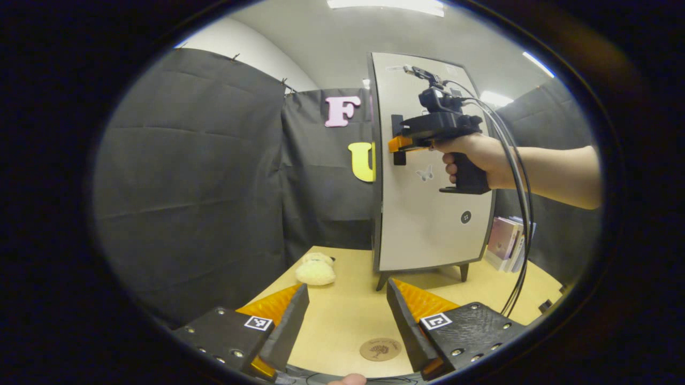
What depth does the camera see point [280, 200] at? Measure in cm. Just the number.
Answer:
117.6
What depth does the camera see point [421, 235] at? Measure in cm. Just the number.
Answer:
43.7
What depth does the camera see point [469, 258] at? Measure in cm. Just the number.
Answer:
43.1
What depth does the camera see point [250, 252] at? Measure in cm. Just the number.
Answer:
87.7
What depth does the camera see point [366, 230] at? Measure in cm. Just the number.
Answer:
111.8
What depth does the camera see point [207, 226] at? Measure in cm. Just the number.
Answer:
66.5
